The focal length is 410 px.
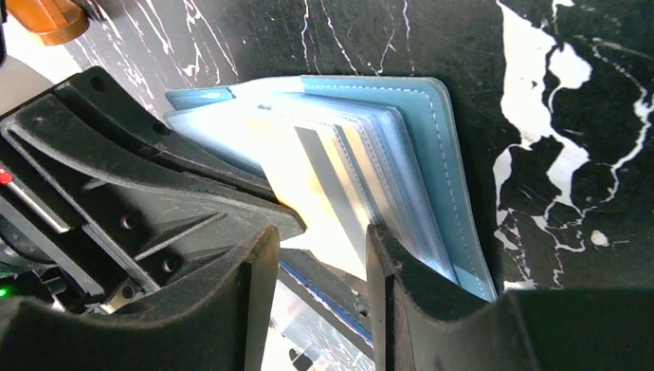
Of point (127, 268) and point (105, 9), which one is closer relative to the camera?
point (127, 268)

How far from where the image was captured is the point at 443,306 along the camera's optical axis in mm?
71

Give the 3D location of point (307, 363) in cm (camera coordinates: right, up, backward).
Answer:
(-3.5, -32.5, -75.1)

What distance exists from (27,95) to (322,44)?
0.140m

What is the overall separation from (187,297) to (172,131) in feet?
0.448

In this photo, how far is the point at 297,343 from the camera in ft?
2.368

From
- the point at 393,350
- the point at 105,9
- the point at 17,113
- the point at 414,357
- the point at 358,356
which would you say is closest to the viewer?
the point at 414,357

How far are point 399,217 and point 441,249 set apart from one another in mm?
18

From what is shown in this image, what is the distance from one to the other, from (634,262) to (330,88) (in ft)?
0.307

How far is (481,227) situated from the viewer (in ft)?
0.407

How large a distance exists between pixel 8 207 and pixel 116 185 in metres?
0.041

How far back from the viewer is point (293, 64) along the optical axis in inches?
5.69

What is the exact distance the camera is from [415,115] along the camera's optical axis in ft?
0.359

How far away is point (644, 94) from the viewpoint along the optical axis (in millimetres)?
67

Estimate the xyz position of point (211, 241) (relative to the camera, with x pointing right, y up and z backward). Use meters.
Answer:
(-0.054, -0.026, -0.196)

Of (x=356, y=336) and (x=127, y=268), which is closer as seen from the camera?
(x=127, y=268)

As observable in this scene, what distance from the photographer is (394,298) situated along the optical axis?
0.087 m

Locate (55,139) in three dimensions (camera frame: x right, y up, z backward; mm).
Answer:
(-106, 18, -164)

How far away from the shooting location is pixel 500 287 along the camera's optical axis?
13.7 centimetres

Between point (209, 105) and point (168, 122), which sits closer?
point (209, 105)

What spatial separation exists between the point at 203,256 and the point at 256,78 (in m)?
0.090

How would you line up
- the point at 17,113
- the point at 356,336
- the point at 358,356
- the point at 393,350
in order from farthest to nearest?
the point at 358,356 → the point at 356,336 → the point at 17,113 → the point at 393,350

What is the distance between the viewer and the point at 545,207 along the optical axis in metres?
0.100
